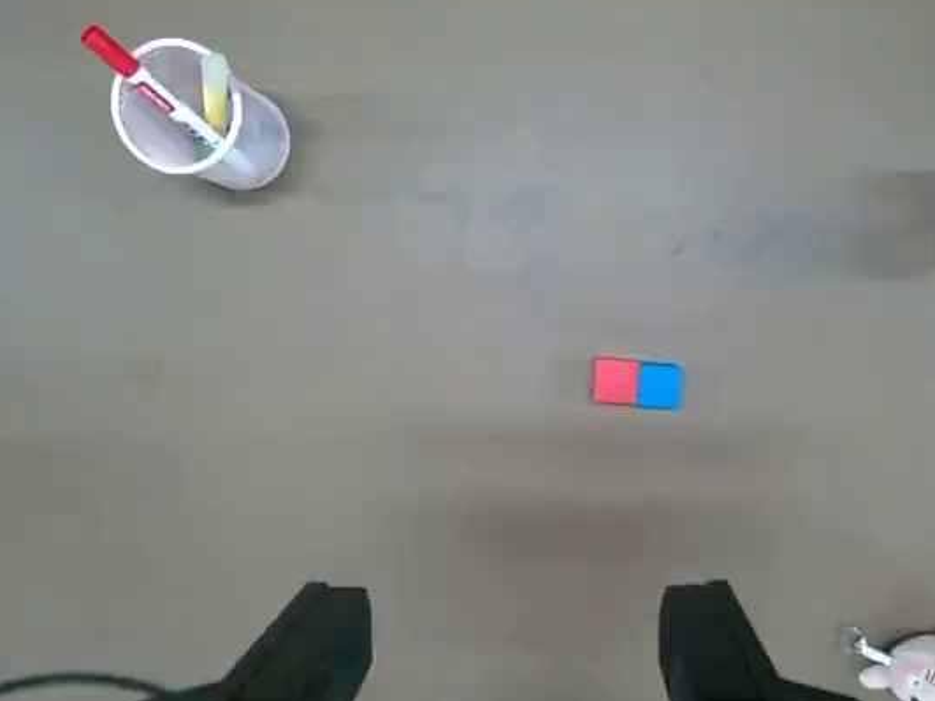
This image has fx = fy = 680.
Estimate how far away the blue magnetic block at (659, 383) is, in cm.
55.6
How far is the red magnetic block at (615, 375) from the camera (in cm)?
55.6
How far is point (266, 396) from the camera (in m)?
0.585
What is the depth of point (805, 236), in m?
0.571
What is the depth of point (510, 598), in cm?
60.9
